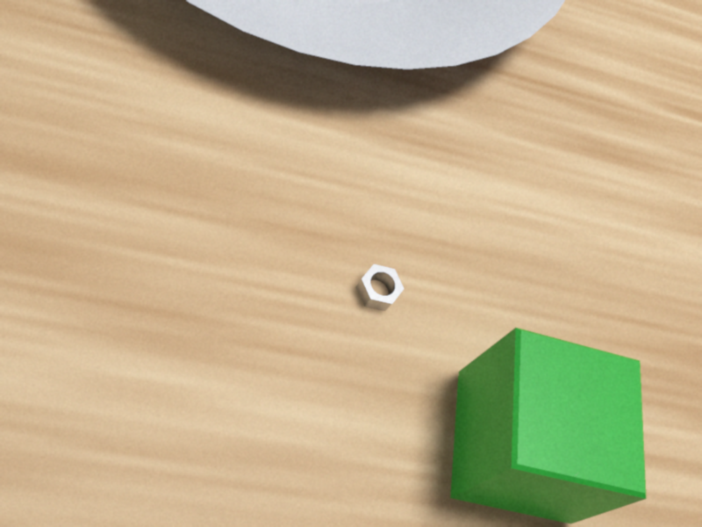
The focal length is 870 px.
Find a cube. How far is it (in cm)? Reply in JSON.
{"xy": [549, 429], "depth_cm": 18.0}
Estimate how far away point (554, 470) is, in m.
0.176
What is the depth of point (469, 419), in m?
0.201
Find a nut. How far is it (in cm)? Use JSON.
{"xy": [387, 280], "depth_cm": 21.8}
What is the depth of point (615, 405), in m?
0.188
